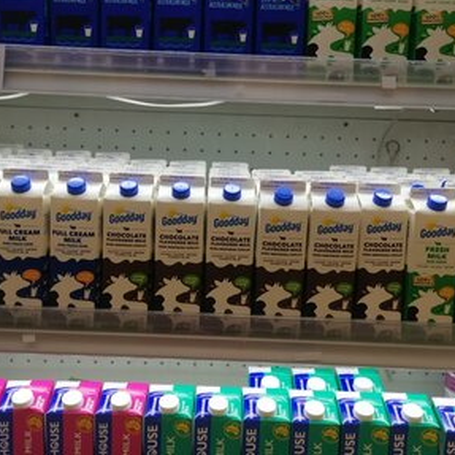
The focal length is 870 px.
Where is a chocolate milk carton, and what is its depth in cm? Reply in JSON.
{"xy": [281, 248], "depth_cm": 129.2}
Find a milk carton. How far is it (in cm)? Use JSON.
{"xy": [230, 246], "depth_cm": 129.3}
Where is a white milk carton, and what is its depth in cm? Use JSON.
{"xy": [381, 252], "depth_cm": 129.4}
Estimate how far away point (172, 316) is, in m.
1.302
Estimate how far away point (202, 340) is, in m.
1.266
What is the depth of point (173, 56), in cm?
126.8
